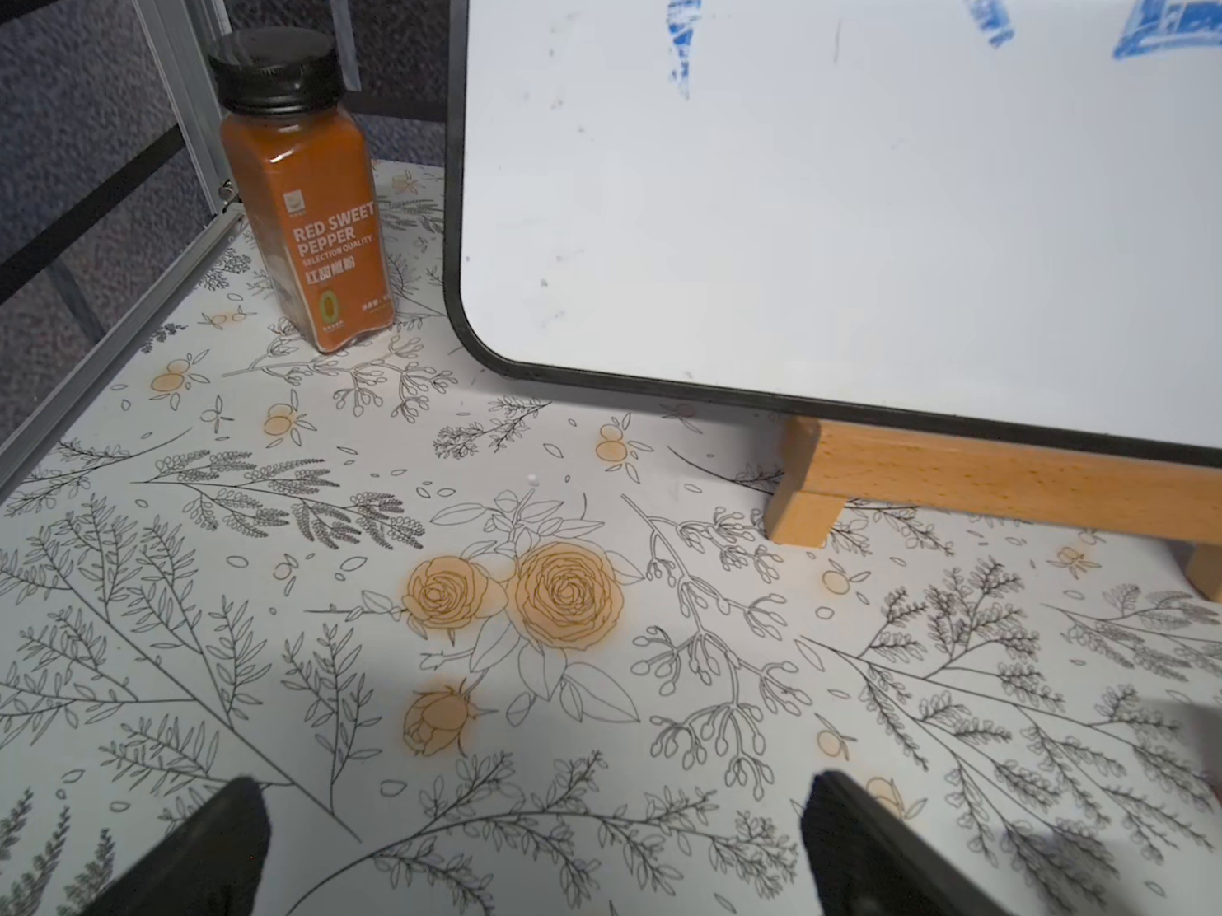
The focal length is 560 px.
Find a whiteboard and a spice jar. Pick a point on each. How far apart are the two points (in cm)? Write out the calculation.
Whiteboard: at (887, 207), depth ≈ 15.3 cm
Spice jar: at (312, 207), depth ≈ 21.1 cm
Gap in the image plane ≈ 18.3 cm
Depth gap = 21.1 - 15.3 = 5.8 cm
Distance = √(gap in the image plane² + depth gap²) = √(18.3² + 5.8²) = 19.2 cm
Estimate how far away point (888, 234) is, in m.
0.156
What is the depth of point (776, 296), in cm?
16.6
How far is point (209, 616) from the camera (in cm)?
18.2
